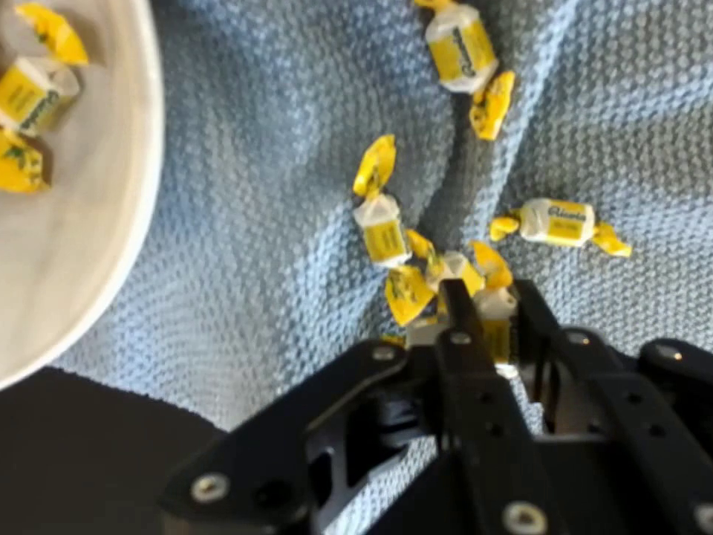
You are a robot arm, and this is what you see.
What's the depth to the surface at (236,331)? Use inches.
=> about 6.9 in
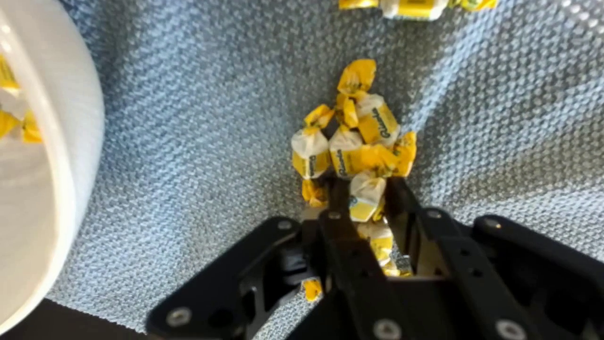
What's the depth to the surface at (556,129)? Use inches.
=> about 6.7 in
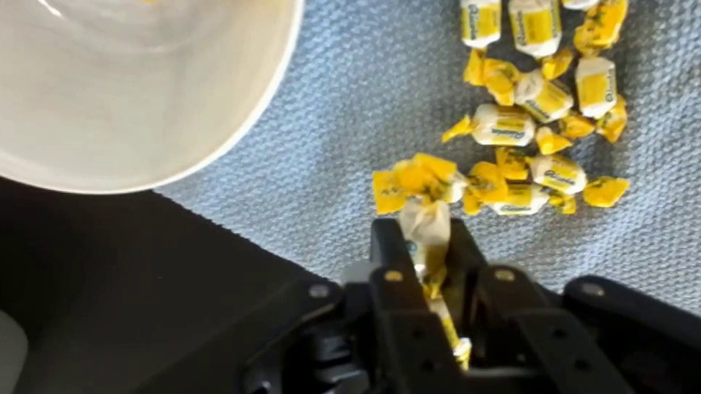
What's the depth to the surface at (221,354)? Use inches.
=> about 3.8 in
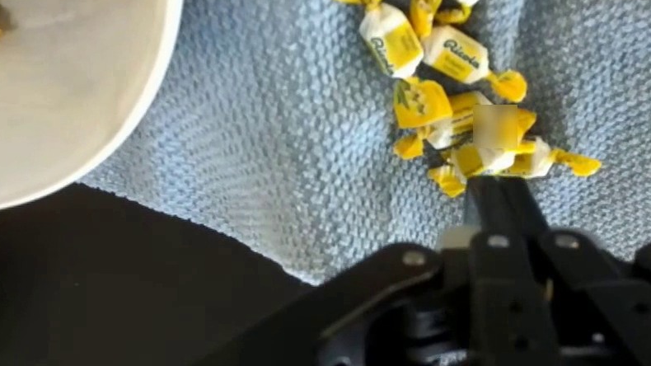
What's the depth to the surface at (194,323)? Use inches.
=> about 12.1 in
